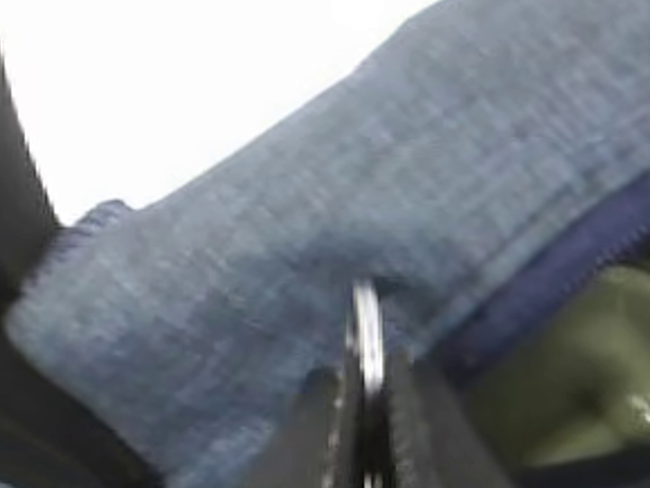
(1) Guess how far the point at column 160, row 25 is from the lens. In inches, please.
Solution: 16.4
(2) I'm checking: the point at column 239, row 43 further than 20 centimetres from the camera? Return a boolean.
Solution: true
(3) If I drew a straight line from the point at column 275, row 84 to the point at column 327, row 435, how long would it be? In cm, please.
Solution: 30.3
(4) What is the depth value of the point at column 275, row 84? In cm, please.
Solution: 39.3
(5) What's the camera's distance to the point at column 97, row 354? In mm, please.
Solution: 152
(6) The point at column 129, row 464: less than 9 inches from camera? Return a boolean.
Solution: true
